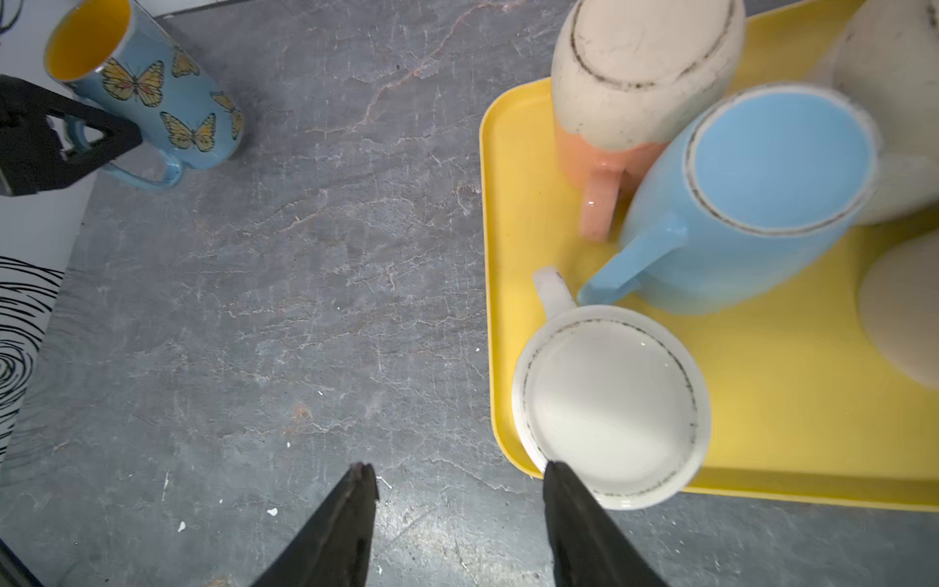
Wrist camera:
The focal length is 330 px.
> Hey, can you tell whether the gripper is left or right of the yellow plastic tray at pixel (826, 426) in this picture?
Left
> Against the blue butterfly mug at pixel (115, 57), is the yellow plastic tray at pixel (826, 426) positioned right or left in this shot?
Right
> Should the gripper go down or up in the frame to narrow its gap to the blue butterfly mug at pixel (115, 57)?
Up
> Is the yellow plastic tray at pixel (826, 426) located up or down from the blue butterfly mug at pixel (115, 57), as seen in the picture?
Down
